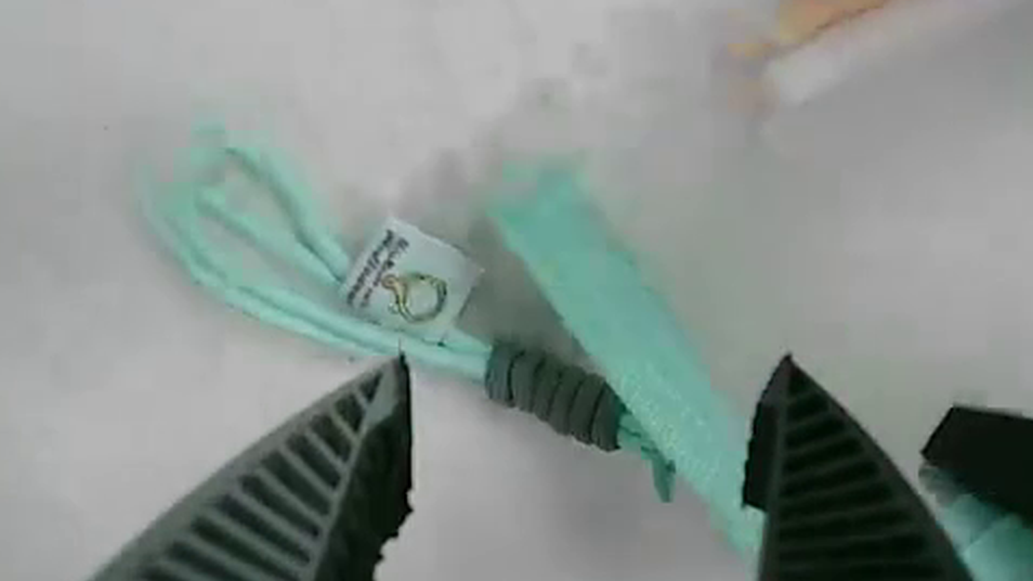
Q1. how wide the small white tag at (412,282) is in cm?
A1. roughly 3.0cm

